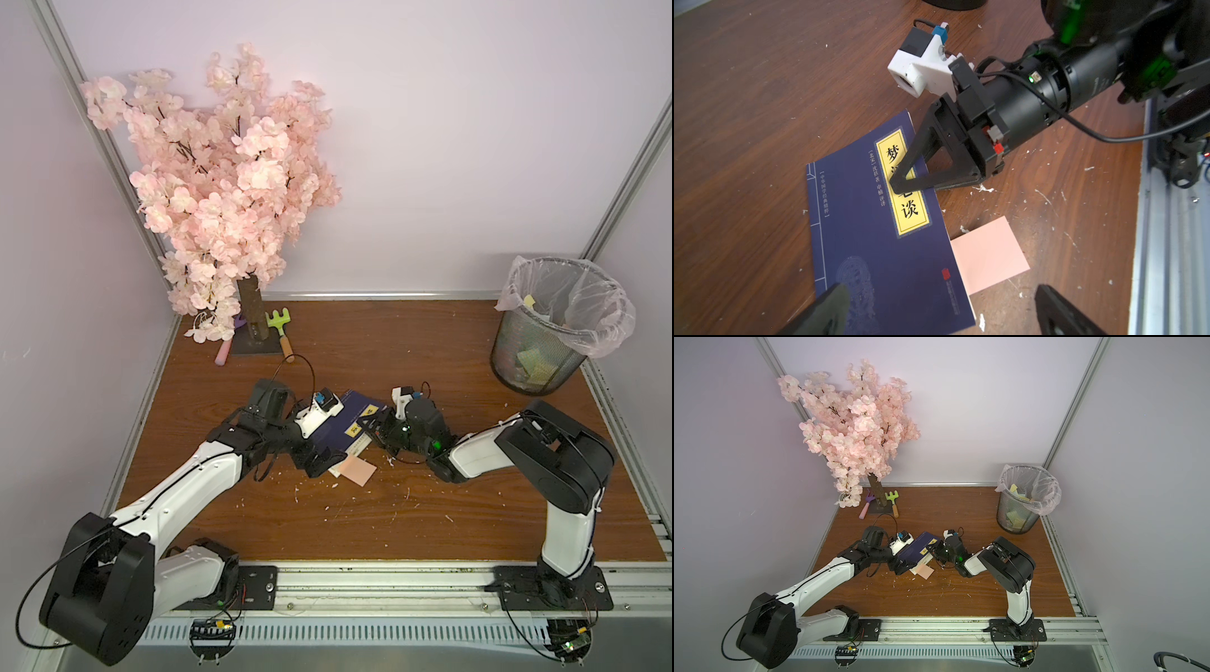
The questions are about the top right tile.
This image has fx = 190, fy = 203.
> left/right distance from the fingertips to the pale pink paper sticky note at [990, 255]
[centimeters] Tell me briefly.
About 4.8 cm to the right, I think.
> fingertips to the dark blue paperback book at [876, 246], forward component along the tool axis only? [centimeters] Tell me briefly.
Roughly 5.5 cm ahead of the tips.
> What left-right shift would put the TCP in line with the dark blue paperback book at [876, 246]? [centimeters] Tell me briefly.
From here, 5.5 cm to the left.
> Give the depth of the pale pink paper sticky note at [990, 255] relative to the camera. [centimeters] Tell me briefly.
Approximately 18.7 cm.
